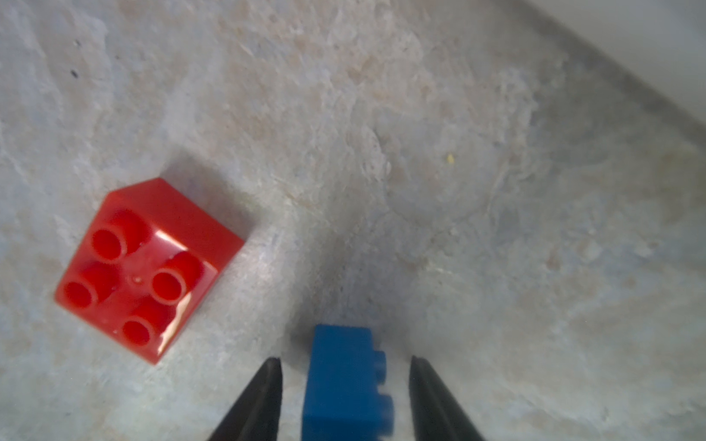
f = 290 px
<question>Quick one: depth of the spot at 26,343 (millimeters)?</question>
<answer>103mm</answer>
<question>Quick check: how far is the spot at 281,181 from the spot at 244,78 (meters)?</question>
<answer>0.028m</answer>
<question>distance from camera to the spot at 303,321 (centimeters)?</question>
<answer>10.0cm</answer>
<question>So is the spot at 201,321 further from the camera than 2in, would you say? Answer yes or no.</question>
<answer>yes</answer>
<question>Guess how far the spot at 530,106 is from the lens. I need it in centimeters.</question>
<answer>8.0cm</answer>
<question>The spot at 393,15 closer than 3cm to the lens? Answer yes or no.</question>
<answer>no</answer>
